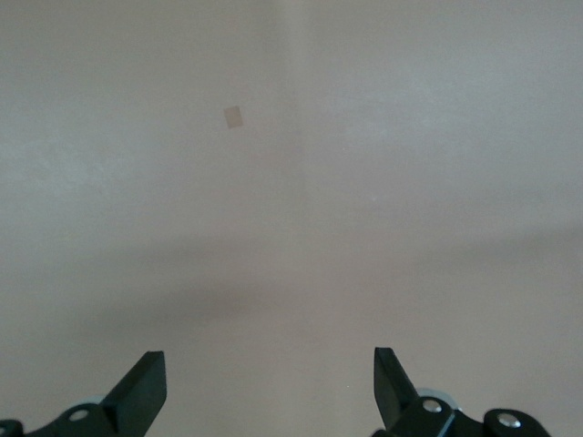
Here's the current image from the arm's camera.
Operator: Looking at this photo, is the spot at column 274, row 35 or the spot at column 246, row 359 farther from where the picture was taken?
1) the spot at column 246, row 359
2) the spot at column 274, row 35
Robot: 1
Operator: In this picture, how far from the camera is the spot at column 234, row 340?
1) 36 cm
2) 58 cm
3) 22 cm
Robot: 2
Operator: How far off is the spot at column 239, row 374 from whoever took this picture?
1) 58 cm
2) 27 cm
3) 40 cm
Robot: 1
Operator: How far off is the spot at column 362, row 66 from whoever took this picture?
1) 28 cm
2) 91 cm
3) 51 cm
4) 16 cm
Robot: 3
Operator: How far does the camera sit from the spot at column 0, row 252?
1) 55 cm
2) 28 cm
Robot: 1
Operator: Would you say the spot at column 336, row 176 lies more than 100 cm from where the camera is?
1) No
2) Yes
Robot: 1
